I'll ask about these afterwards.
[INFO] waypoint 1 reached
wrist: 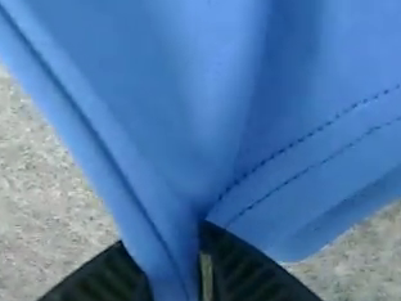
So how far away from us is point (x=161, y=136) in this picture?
Approximately 132 millimeters
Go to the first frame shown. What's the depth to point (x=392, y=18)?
Approximately 125 millimeters
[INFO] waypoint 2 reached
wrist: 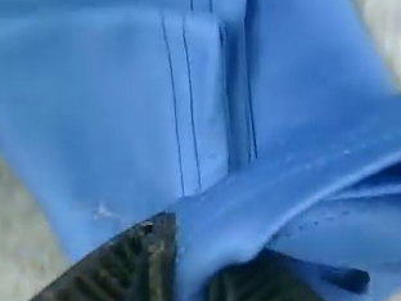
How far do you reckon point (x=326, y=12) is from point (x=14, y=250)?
Approximately 141 millimeters
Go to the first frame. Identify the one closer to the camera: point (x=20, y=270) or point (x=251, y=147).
Point (x=251, y=147)
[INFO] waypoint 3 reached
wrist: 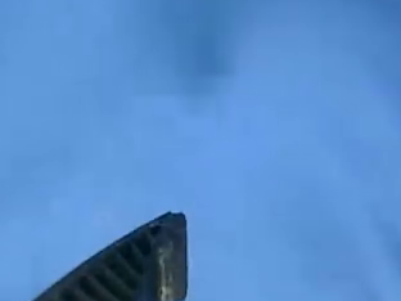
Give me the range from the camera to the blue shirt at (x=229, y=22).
Approximately 159 millimeters
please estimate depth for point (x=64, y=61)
Approximately 167 millimeters
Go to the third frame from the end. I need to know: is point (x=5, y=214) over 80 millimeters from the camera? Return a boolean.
True
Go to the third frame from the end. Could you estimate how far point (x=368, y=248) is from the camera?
Approximately 165 millimeters
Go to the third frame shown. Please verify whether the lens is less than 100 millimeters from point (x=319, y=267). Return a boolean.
False
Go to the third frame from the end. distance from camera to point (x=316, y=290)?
Approximately 178 millimeters
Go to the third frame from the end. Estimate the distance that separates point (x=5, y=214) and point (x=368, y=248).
Approximately 115 millimeters
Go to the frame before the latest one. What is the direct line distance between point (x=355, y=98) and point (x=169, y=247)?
Approximately 94 millimeters
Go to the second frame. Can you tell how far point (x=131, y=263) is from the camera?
Approximately 116 millimeters
